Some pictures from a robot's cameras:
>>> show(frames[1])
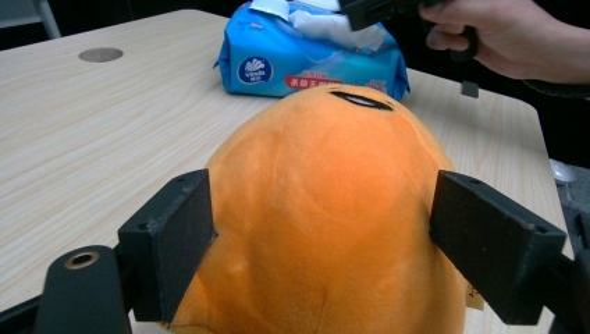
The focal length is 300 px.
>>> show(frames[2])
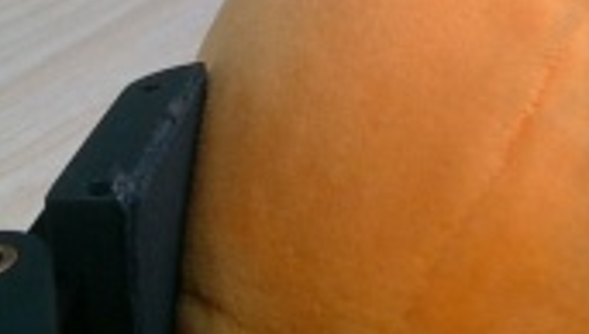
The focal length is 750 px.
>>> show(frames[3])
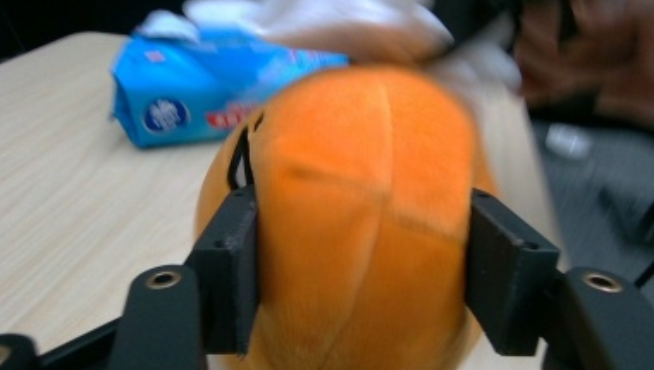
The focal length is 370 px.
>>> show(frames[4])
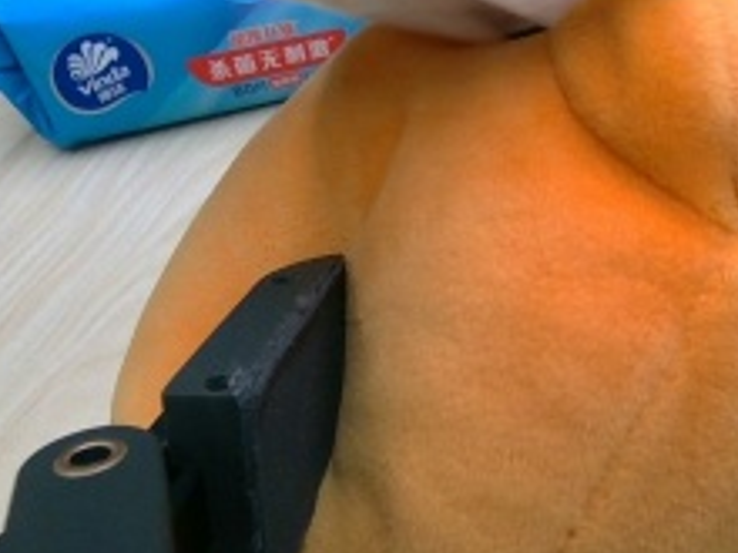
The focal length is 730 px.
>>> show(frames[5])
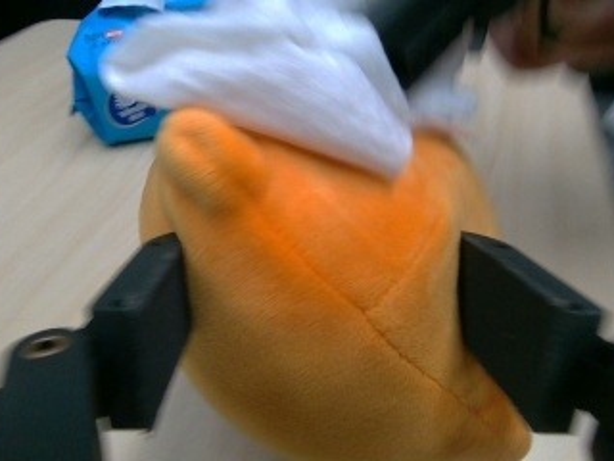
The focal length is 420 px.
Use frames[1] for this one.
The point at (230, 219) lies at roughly 9.7 centimetres from the camera.
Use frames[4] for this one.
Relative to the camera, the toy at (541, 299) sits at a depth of 7.4 centimetres.
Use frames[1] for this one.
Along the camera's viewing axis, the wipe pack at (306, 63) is 30.8 centimetres out.
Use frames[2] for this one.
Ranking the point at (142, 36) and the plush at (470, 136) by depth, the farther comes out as the point at (142, 36).
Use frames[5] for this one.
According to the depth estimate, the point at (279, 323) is 7.7 centimetres from the camera.
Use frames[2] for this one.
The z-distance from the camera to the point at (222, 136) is 9.2 centimetres.
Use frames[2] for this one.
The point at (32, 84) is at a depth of 20.6 centimetres.
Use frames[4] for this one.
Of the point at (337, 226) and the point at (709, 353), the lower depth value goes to the point at (709, 353).
